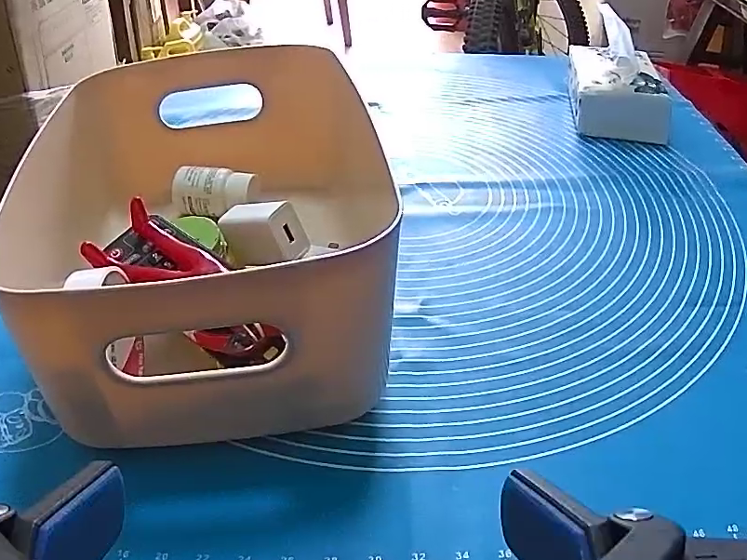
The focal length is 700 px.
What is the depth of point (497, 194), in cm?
52.3
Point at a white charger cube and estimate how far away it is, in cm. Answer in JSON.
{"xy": [263, 233], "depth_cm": 39.3}
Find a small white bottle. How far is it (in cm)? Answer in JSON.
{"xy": [208, 186], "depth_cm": 49.6}
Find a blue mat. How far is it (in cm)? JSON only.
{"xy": [577, 298], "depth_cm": 41.8}
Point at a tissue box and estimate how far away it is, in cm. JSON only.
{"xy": [619, 92], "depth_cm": 56.0}
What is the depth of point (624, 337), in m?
0.386
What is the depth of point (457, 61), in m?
0.763
